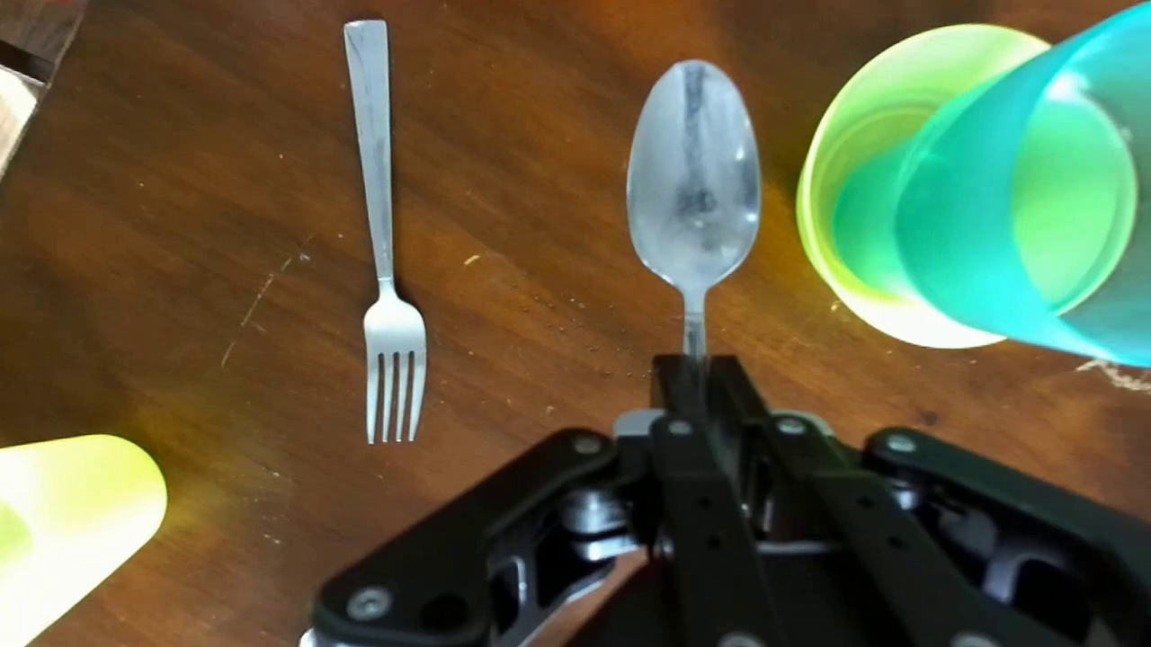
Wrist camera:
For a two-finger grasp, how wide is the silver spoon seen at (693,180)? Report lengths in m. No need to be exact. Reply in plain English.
Looks like 0.03 m.
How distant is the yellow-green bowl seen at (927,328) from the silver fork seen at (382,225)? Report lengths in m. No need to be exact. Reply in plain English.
Around 0.23 m.
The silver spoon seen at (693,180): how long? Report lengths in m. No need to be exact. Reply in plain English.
That's around 0.08 m.
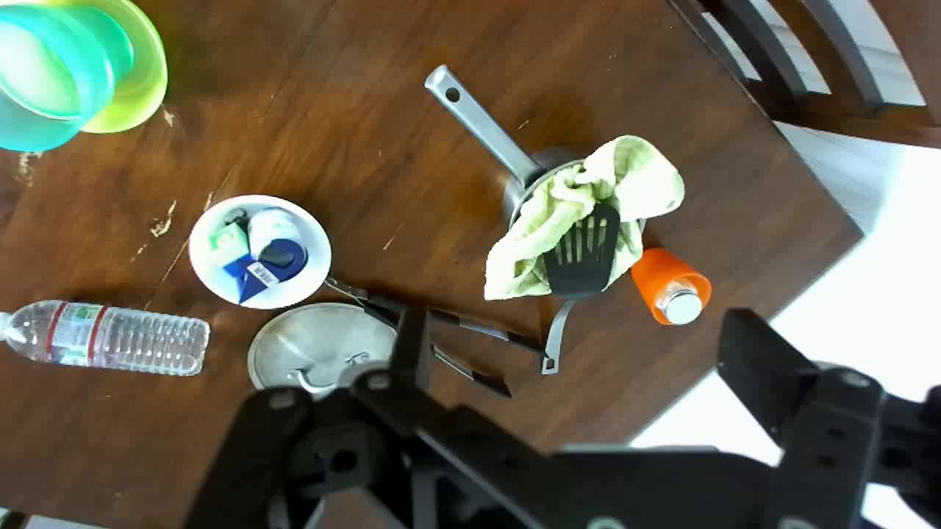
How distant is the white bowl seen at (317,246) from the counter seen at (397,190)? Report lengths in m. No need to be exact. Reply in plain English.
Around 0.11 m.
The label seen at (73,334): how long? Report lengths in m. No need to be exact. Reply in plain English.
That's around 0.06 m.
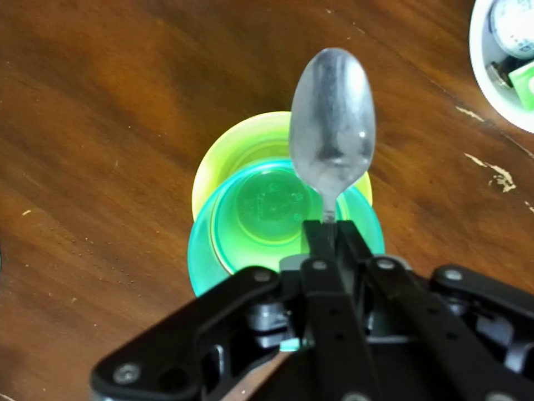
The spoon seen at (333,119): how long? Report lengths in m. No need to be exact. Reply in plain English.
That's around 0.07 m.
